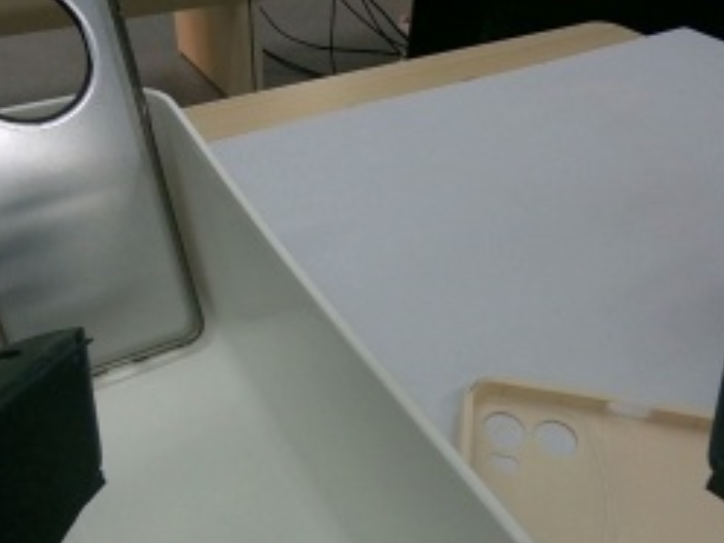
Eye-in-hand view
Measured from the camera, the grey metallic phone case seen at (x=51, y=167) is 9.8 inches away.
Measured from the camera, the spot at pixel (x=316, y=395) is 7.8 inches away.
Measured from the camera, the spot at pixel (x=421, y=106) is 19.1 inches away.
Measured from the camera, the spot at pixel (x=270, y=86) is 78.7 inches away.
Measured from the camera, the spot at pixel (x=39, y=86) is 78.4 inches away.
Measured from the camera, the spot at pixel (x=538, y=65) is 22.0 inches away.
